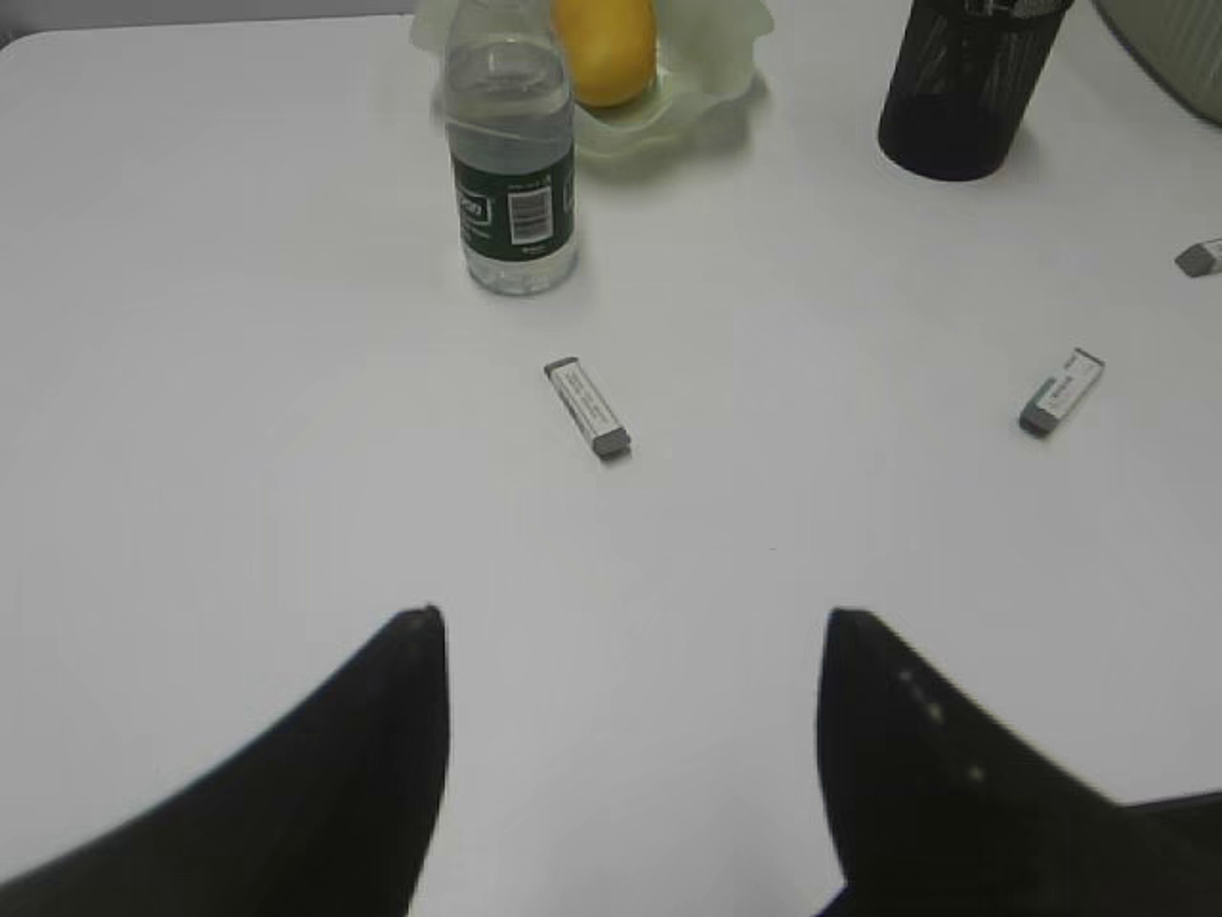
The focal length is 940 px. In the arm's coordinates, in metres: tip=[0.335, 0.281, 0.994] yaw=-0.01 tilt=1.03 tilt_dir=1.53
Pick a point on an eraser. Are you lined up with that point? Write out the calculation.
Eraser: pixel (1066, 386)
Going straight down, the gripper lands: below the picture
Error right in the picture ≈ 0.219 m
Error up in the picture ≈ 0.238 m
Picture right, in the arm's axes = (cos(yaw), sin(yaw)) = (cos(-0.01), sin(-0.01)) = (1.000, -0.010)
Picture up, in the arm's axes = (-sin(yaw), cos(yaw)) = (0.010, 1.000)
Move = error right · picture right + error up · picture up = 0.219 · (1.000, -0.010) + 0.238 · (0.010, 1.000) = (0.221, 0.236) m
Target = tip + move = (0.335, 0.281) + (0.221, 0.236) = (0.556, 0.517) m
Length of the move = √(0.221² + 0.236²) = 0.323 m
Lined up (within 0.02 m)? 0.323 ≥ 0.02, so no
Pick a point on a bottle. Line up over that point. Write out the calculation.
Bottle: pixel (506, 86)
Going straight down, the gripper lands: below the picture
Error right in the picture ≈ -0.043 m
Error up in the picture ≈ 0.314 m
Picture right, in the arm's axes = (cos(yaw), sin(yaw)) = (cos(-0.01), sin(-0.01)) = (1.000, -0.010)
Picture up, in the arm's axes = (-sin(yaw), cos(yaw)) = (0.010, 1.000)
Move = error right · picture right + error up · picture up = -0.043 · (1.000, -0.010) + 0.314 · (0.010, 1.000) = (-0.040, 0.314) m
Target = tip + move = (0.335, 0.281) + (-0.040, 0.314) = (0.295, 0.595) m
Length of the move = √((-0.040)² + 0.314²) = 0.317 m
Already lined up (within 0.02 m)? 0.317 ≥ 0.02, so no
